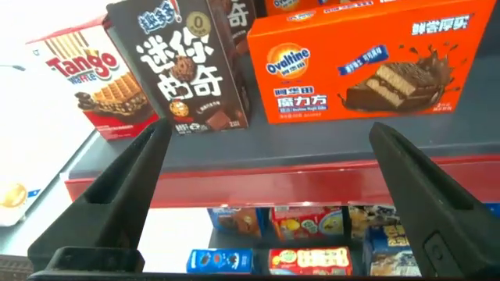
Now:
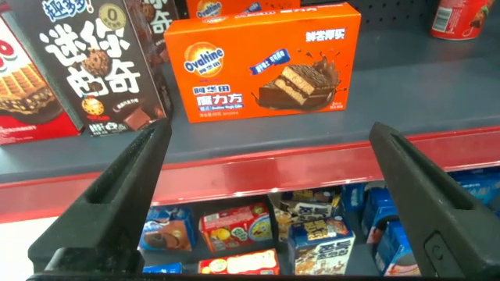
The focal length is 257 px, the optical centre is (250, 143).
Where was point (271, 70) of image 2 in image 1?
[363, 69]
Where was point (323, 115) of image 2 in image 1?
[424, 118]
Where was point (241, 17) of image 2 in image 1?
[331, 12]
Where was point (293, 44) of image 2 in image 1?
[394, 38]
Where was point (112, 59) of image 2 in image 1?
[197, 65]
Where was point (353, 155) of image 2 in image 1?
[464, 171]
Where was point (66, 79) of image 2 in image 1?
[156, 85]
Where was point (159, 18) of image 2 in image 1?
[236, 10]
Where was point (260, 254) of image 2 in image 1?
[332, 251]
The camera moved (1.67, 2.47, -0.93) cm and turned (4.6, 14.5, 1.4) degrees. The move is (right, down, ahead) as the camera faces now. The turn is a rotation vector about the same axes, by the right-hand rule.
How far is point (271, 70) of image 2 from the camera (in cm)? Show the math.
In image 1: (363, 69)
Lens distortion: small
Without the rotation = (363, 69) rotated by (-4.6, -14.5, -1.4) degrees = (289, 94)
Shift in y = 94 − 70 = 24 px
Pixels from centre = 94 − 143 = -49 px
Depth = (focal length × move down − pixels from centre × move ahead) ÷ shift = (257 × 2.47 − (-49) × (-0.93)) ÷ 24 = (634.79 − 45.57) ÷ 24 = 589.22 ÷ 24 = 24.6 cm
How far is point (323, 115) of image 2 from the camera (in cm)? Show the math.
In image 1: (424, 118)
Lens distortion: small
Without the rotation = (424, 118) rotated by (-4.6, -14.5, -1.4) degrees = (341, 138)
Shift in y = 138 − 115 = 23 px
Pixels from centre = 138 − 143 = -5 px
Depth = (focal length × move down − pixels from centre × move ahead) ÷ shift = (257 × 2.47 − (-5) × (-0.93)) ÷ 23 = (634.79 − 4.65) ÷ 23 = 630.14 ÷ 23 = 27.4 cm
